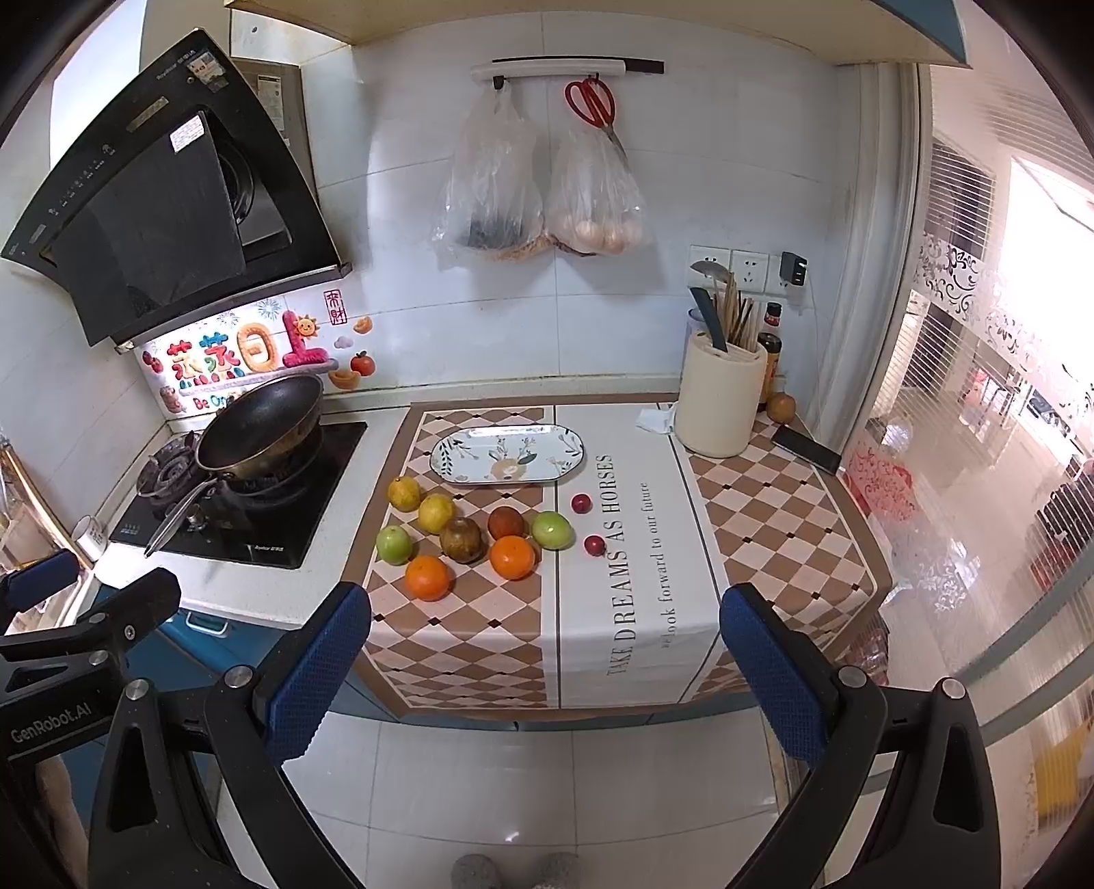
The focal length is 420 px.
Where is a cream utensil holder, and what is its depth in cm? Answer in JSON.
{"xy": [719, 387], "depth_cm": 66.5}
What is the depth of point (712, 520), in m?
0.640
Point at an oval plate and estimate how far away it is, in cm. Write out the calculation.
Location: (487, 455)
Endpoints: (430, 456), (583, 453)
Span in the image = √((583 - 430)² + (456 - 453)²) = 153 px
Real span ≈ 28.1 cm
Distance = focal length · real span / span in the image = 420 · 28.1 / 153 = 77.1 cm
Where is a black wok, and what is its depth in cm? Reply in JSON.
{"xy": [252, 436], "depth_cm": 76.4}
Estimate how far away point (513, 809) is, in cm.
87.4
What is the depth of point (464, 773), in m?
0.956
